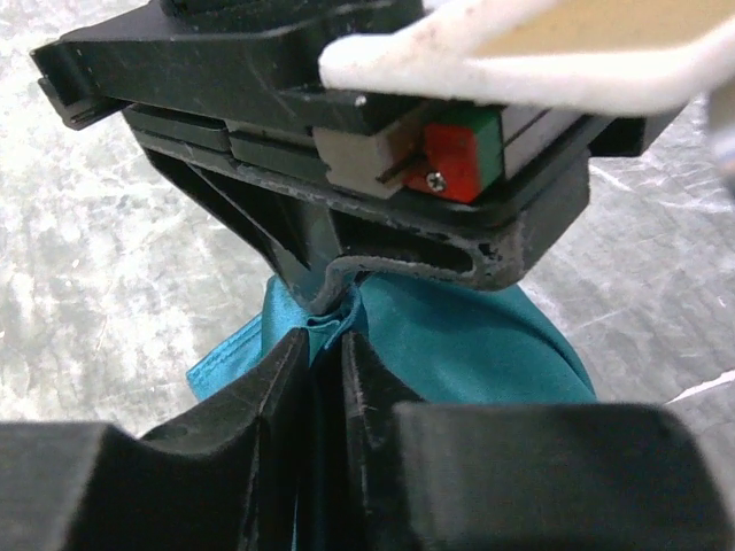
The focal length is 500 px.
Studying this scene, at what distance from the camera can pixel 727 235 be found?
20.6cm

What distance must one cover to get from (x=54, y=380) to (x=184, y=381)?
59 millimetres

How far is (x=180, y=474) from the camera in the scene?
0.147 ft

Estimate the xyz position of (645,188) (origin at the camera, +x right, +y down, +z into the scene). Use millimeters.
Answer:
(121, -38, 221)

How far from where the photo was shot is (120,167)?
0.26 metres

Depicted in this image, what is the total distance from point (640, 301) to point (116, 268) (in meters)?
0.23

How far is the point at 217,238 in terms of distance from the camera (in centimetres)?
23.3

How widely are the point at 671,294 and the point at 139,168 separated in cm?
25.7

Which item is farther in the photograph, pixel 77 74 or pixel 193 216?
pixel 193 216

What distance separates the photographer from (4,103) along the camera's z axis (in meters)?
0.30

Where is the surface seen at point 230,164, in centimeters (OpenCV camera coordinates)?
(-2.5, -2.0, 9.0)

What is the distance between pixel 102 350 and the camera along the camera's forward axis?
0.21 metres

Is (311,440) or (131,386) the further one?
(131,386)

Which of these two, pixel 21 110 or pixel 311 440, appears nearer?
pixel 311 440

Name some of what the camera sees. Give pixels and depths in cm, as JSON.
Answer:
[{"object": "napkin", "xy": [471, 344], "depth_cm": 18.4}]

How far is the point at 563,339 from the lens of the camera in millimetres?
176

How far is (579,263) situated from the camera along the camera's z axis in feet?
0.68

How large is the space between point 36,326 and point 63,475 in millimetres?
232
